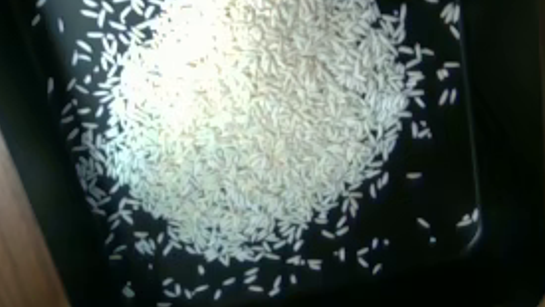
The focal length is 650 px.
### In this picture, how far from the camera is the spot at pixel (x=448, y=131)? (Unit: mm)
approximately 285 mm

### How far off is the spot at pixel (x=121, y=92) from the spot at pixel (x=224, y=131)? (Unit: mm)
approximately 46 mm

### Under 500 mm from the camera, the spot at pixel (x=224, y=131)? Answer yes or no.
yes

